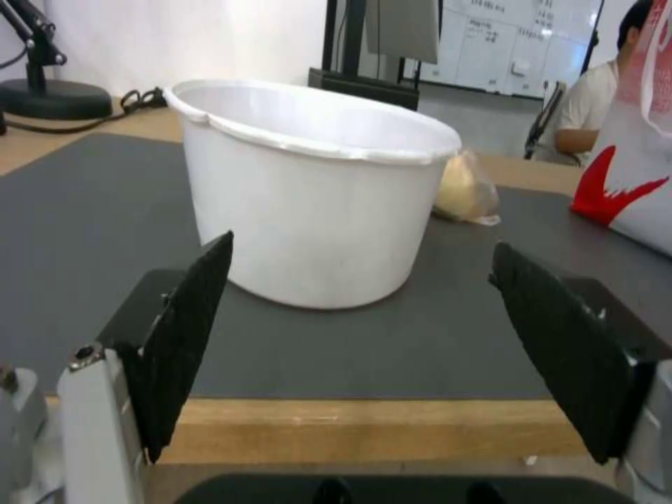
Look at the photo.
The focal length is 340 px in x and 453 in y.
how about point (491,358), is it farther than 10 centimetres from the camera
Yep.
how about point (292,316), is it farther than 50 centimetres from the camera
Nope.
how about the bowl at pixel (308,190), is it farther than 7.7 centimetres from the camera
Yep.
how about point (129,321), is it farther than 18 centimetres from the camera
Nope.
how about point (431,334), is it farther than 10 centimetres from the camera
Yep.
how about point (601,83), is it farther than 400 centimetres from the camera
Nope.
